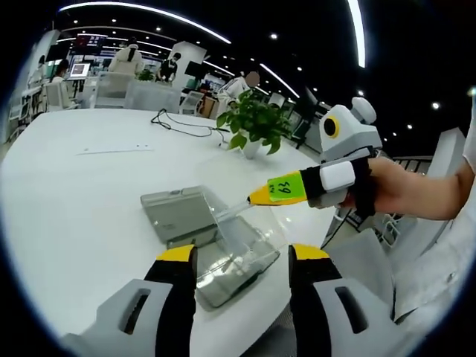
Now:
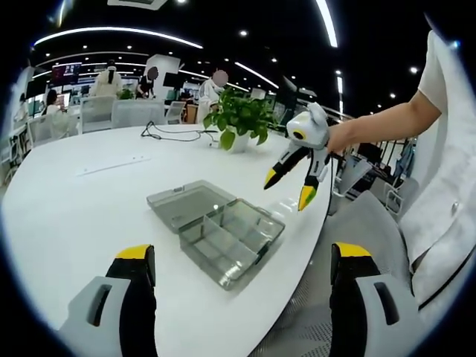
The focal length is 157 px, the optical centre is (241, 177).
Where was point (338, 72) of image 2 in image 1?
[360, 93]
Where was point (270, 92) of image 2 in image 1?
[289, 99]
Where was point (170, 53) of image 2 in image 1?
[198, 43]
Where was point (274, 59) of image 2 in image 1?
[299, 68]
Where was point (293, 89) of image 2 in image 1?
[313, 101]
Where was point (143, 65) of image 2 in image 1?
[169, 50]
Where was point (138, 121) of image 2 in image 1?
[152, 105]
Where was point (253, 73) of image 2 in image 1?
[277, 77]
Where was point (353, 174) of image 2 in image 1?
hidden
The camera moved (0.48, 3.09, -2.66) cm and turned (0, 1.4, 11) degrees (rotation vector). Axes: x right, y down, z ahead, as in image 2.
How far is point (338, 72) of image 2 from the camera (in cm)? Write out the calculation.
Match in image 1: (360, 93)
Lens distortion: too large to triangulate
Depth ≈ 294.6 cm
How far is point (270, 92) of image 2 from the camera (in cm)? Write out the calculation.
Match in image 1: (289, 99)
Lens distortion: too large to triangulate
Depth ≈ 494.4 cm
